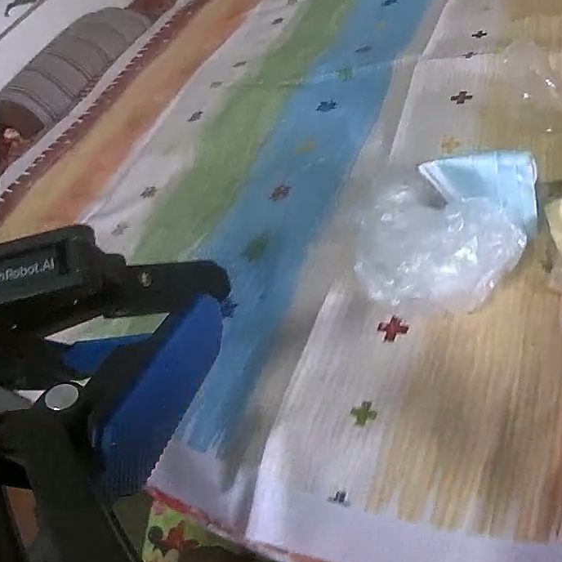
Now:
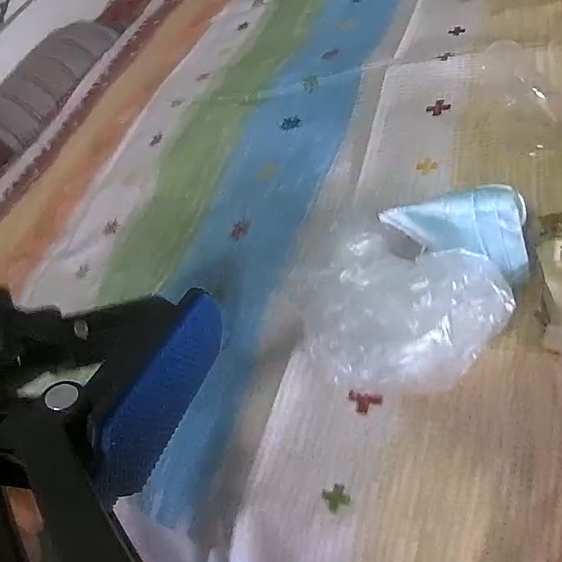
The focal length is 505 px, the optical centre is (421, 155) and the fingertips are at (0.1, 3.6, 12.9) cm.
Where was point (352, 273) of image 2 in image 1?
[391, 216]
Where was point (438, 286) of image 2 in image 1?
[463, 227]
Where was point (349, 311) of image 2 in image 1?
[387, 246]
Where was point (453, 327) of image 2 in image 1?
[476, 256]
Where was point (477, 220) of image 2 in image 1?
[498, 172]
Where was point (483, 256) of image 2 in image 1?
[501, 206]
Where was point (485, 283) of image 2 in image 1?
[504, 221]
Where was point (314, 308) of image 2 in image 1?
[357, 243]
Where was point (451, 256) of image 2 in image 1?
[475, 203]
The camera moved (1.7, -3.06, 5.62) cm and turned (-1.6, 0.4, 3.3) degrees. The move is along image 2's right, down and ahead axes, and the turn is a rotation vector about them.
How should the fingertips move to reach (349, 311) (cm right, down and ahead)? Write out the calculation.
In image 1: (387, 246)
Lens distortion: too large to triangulate
Depth ~ 20.1 cm
Right of the camera ~ -3.0 cm
Down from the camera ~ 6.5 cm
Offset = (right, down, depth) - fingertips = (-3.0, 6.5, 20.1) - (0.1, 3.6, 12.9) = (-3.1, 2.9, 7.2) cm
Would the fingertips close on that exact spot? no
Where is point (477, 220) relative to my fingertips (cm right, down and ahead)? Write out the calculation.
In image 1: (498, 172)
Lens distortion: small
With the camera's turn undone = (498, 172) rotated by (1.6, -0.4, -3.3) degrees = (495, 154)
Disparity in y = 154 - 220 = -66 px
Pixels from centre = 154 - 155 = -1 px
Depth = (focal length * move down - pixels from centre * move ahead) / disparity = (505 * (-3.06) - (-1) * 5.62) / (-66) = (-1545.3 - (-5.62)) / (-66) = -1539.68 / (-66) = 23.3 cm
Right of the camera = (x - centre x) * depth / focal length = (477 - 421) * 23.3 / 505 = 2.6 cm
Down from the camera = (y - centre y) * depth / focal length = (220 - 155) * 23.3 / 505 = 3.0 cm
Offset = (right, down, depth) - fingertips = (2.6, 3.0, 23.3) - (0.1, 3.6, 12.9) = (2.5, -0.6, 10.4) cm
Would the fingertips close on that exact spot? no
